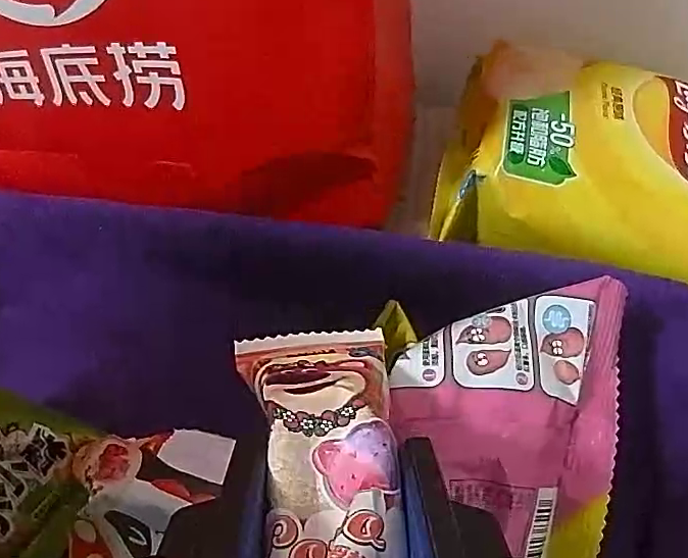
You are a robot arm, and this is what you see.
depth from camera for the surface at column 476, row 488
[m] Around 0.138 m.
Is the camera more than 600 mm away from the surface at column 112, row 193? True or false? false
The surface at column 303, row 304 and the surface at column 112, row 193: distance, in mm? Roughly 94 mm.
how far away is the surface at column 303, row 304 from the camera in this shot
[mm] Depth: 233 mm.
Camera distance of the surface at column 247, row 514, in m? 0.092 m, roughly.
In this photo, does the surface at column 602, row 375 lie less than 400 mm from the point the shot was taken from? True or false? true
